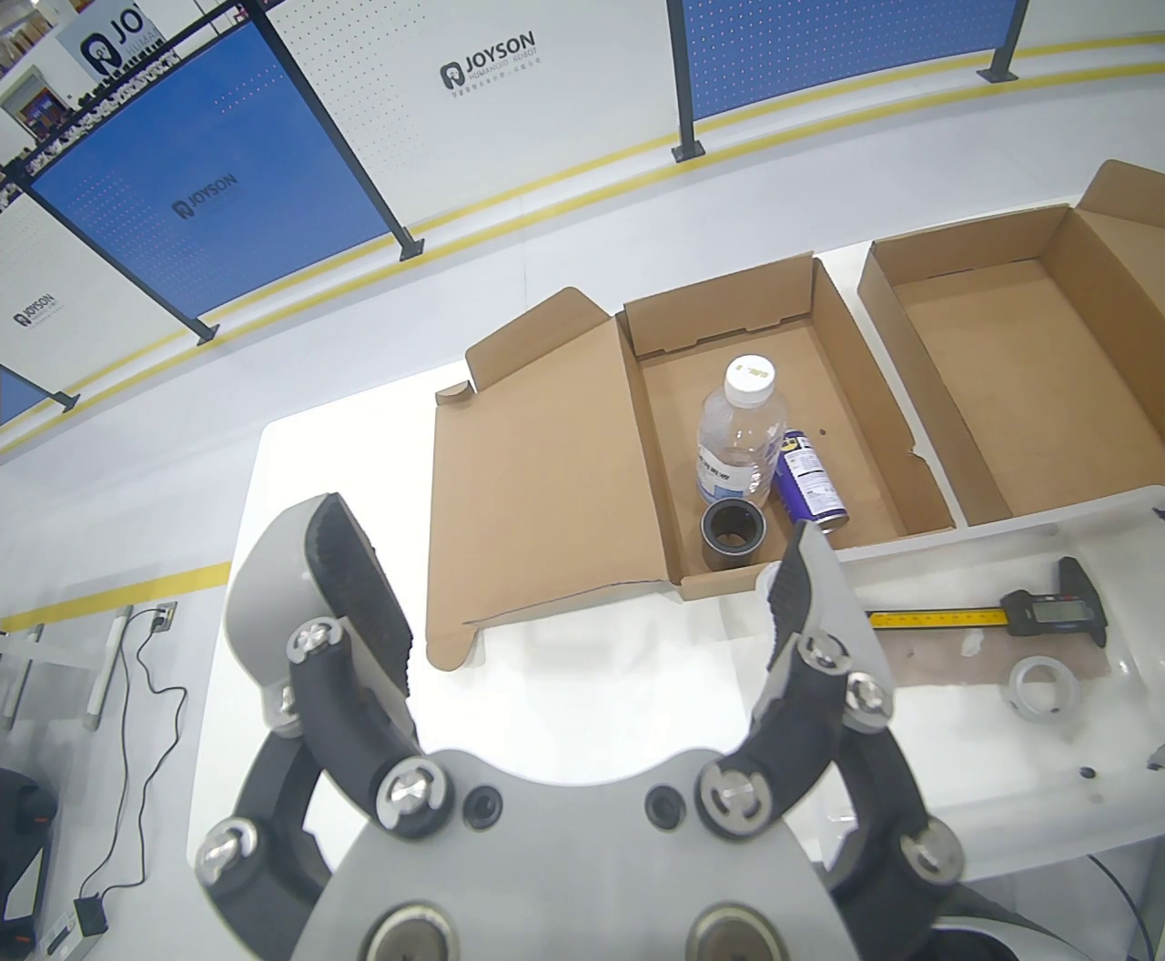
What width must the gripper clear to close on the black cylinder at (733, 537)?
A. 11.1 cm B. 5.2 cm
B. 5.2 cm
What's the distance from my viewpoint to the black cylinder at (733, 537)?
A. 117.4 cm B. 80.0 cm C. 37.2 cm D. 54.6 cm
C. 37.2 cm
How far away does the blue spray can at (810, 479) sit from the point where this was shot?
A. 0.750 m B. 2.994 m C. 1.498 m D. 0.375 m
D. 0.375 m
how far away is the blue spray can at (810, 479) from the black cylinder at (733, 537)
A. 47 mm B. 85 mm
B. 85 mm
